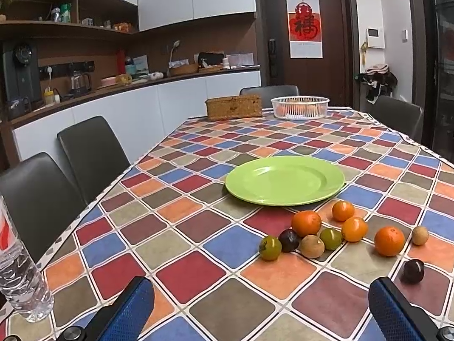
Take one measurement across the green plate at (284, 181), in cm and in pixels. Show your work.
Real size ≈ 21.8 cm
Edge pixels: (225, 180), (344, 180)
Apparent size = 344 - 225 = 119 px
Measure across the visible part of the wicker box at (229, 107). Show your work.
Real size ≈ 24.9 cm
Edge pixels: (206, 110), (261, 104)
Apparent size = √((261 - 206)² + (110 - 104)²) = 55 px
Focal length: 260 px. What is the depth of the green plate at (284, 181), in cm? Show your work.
Distance from the camera = focal length · real size / apparent size = 260 · 21.8 / 119 = 47.6 cm
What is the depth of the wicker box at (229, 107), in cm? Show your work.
Distance from the camera = focal length · real size / apparent size = 260 · 24.9 / 55 = 117.7 cm
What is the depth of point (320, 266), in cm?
29.9
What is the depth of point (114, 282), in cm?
28.6
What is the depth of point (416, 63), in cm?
159.2
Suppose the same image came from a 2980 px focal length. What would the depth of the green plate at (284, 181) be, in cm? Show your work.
Distance from the camera = focal length · real size / apparent size = 2980 · 21.8 / 119 = 545.9 cm
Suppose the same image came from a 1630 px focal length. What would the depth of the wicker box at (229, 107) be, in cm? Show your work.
Distance from the camera = focal length · real size / apparent size = 1630 · 24.9 / 55 = 737.9 cm
